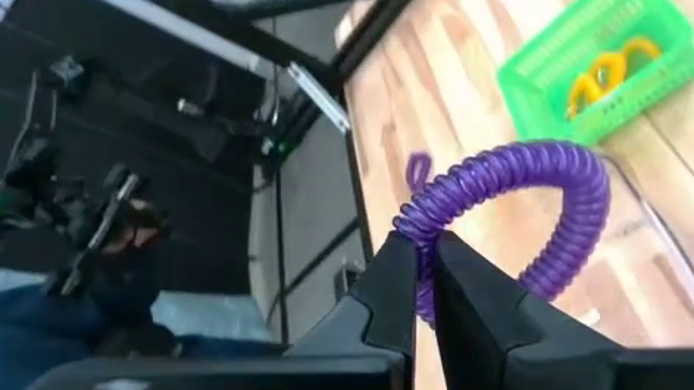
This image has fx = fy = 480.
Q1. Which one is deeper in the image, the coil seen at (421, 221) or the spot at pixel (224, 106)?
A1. It would be the spot at pixel (224, 106).

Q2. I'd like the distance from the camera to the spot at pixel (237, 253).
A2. Looks like 10.7 feet.

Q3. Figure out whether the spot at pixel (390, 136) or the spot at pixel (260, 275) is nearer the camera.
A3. The spot at pixel (390, 136), I think.

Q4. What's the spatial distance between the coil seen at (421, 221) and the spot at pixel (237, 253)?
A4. Straight line: 10.8 feet.

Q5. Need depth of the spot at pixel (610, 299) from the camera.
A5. Depth: 1.2 feet.

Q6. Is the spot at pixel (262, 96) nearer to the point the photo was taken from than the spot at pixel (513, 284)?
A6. No.

